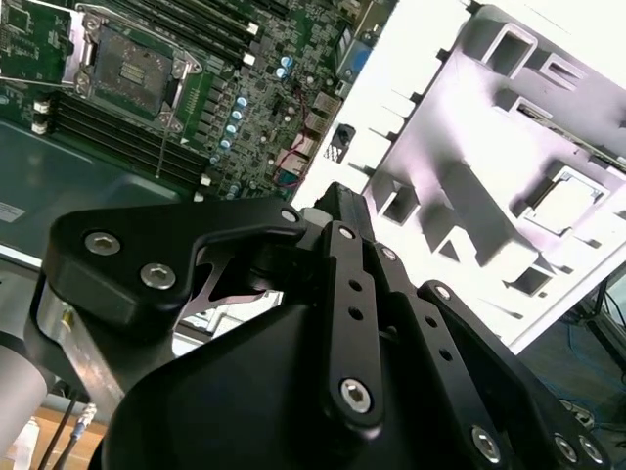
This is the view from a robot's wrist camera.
In the real scene, the cpu at (567, 201) and the point at (88, 24) are separated by 0.442 meters, point to point.
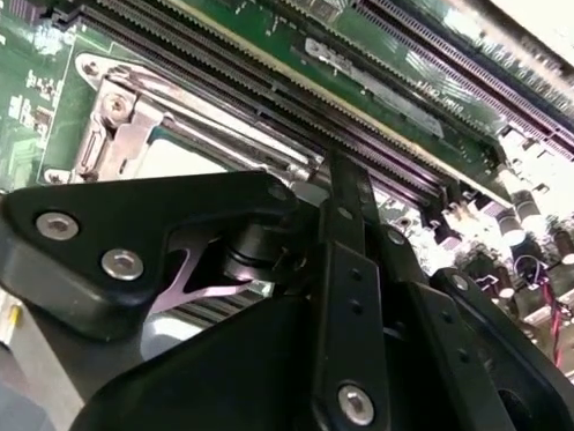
In the real scene, the point at (90, 103) and the cpu at (177, 155) are separated by 0.035 meters, point to point.
